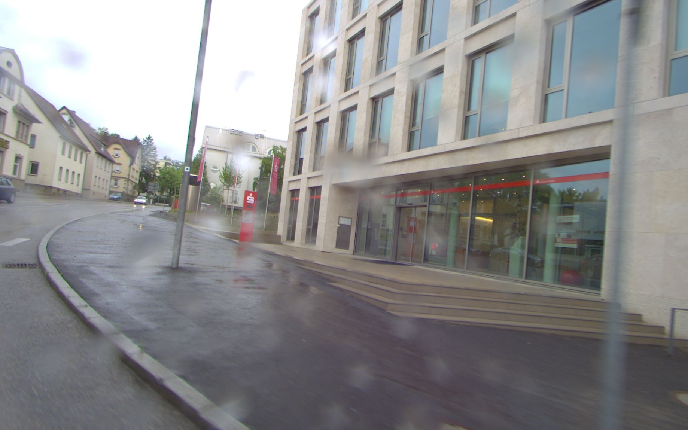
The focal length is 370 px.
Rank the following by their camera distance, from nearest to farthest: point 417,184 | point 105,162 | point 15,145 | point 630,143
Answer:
point 630,143 < point 417,184 < point 15,145 < point 105,162

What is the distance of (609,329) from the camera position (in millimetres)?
6993

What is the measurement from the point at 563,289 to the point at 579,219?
120 feet

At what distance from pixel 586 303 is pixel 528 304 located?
5.39 feet

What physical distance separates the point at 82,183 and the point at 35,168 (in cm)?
535

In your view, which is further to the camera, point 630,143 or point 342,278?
point 342,278

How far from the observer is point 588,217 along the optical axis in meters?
39.6

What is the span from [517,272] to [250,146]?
201 feet

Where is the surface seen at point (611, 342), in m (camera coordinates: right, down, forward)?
(4.77, 2.19, 6.50)

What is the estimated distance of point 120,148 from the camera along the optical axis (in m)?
78.2

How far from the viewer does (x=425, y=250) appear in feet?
48.3

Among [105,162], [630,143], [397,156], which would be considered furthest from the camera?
[105,162]

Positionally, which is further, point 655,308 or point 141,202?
point 141,202

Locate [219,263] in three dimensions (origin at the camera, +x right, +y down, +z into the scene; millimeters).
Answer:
(-3093, 1151, 9142)

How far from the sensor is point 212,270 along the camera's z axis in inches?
312

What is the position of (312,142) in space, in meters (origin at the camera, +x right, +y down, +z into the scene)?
(-1.88, -4.10, 21.97)

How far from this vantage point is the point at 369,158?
57.0 ft

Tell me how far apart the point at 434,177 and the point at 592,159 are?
5.95 metres

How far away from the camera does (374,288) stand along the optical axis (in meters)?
7.40

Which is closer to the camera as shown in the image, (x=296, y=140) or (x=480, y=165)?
(x=480, y=165)

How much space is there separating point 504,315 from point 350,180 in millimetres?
11986

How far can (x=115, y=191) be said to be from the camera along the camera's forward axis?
77.7m

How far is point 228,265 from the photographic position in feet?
29.7
